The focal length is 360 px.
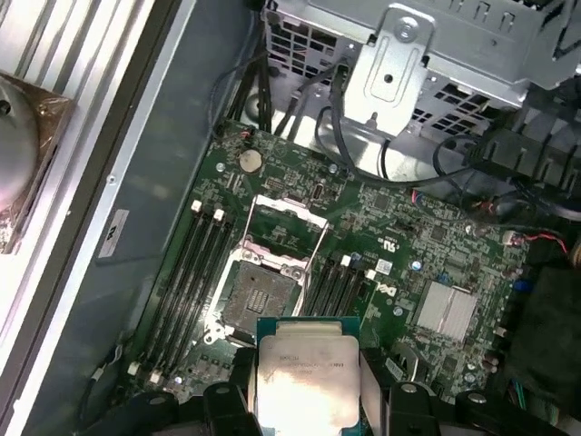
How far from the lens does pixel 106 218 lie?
173mm

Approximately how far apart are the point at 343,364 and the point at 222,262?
7.47 inches

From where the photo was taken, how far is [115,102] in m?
0.173

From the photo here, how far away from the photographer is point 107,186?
0.566ft

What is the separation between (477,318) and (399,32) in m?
0.249

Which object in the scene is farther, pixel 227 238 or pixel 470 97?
pixel 227 238

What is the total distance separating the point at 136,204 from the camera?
225 mm

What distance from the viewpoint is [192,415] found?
0.102 meters

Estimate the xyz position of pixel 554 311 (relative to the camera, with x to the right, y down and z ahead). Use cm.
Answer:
(20.2, 6.8, 27.0)

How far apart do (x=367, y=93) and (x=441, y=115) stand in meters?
0.097

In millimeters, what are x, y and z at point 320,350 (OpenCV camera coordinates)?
(14, 53, 150)

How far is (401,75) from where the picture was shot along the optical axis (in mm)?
245

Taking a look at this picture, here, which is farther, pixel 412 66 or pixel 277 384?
pixel 412 66

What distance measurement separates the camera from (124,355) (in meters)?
0.312

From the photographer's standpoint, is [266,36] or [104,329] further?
[266,36]

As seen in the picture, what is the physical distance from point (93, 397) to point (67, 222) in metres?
0.177

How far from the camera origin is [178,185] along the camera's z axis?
28.9 centimetres

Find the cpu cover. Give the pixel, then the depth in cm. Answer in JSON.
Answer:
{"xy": [288, 228], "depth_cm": 32.2}
